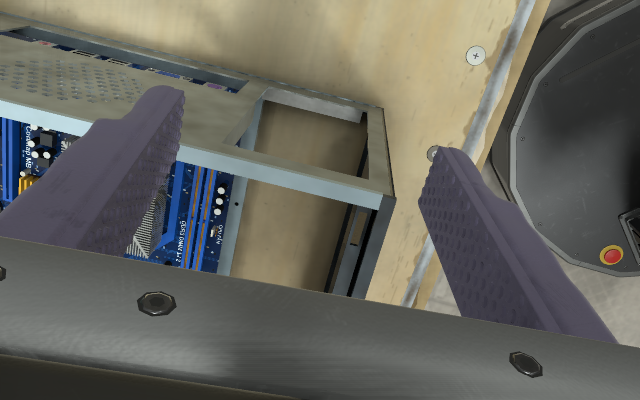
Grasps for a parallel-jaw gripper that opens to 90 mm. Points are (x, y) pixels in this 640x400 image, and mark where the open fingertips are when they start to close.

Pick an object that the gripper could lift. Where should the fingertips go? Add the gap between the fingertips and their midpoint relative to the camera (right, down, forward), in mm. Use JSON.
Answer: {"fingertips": [[611, 244], [611, 266]], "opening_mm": 55, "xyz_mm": [619, 118, 1133]}

